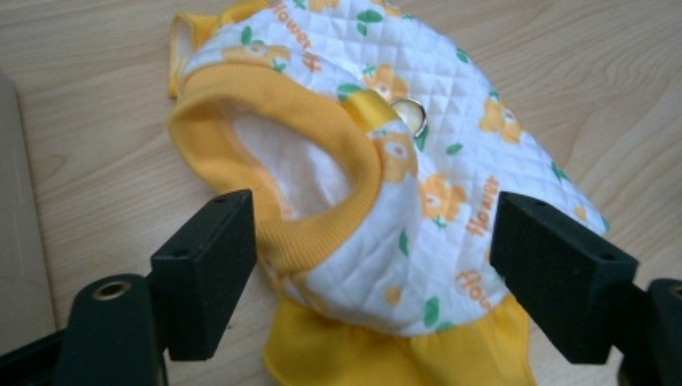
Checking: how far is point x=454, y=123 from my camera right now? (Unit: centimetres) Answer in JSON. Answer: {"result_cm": 17.8}
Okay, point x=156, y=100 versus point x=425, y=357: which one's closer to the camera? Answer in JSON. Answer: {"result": "point x=425, y=357"}
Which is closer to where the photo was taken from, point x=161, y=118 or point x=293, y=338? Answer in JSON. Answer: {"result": "point x=293, y=338"}
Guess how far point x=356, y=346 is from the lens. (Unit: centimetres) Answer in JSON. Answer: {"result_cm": 13.6}
